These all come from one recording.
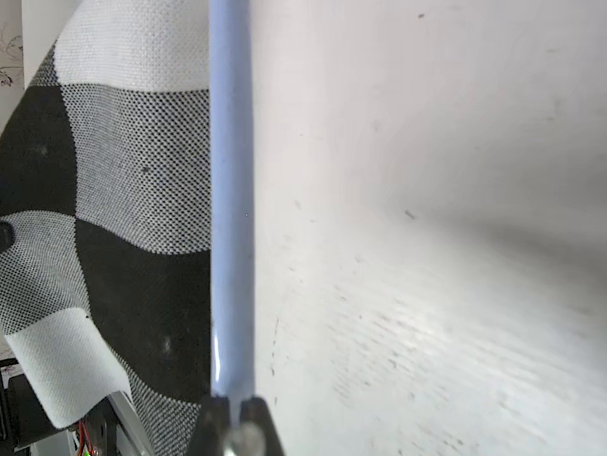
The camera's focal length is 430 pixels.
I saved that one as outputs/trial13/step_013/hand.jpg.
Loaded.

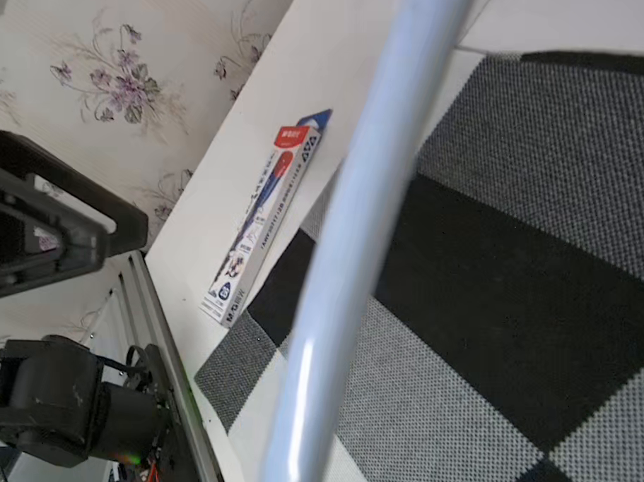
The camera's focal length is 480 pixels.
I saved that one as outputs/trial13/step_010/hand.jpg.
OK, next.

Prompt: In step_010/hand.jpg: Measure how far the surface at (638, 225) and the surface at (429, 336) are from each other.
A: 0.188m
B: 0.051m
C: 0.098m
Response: C

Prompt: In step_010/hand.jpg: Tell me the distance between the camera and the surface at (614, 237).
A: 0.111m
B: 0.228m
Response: B

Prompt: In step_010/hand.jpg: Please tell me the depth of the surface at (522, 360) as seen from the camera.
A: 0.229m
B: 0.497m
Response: A

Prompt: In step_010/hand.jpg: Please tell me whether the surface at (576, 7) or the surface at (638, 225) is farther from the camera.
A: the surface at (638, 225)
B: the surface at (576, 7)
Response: B

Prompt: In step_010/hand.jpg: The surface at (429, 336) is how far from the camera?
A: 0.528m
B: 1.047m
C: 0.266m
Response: C

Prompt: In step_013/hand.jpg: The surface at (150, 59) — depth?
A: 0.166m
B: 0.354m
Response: A

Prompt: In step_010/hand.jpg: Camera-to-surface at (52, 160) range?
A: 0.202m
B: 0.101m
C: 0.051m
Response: A

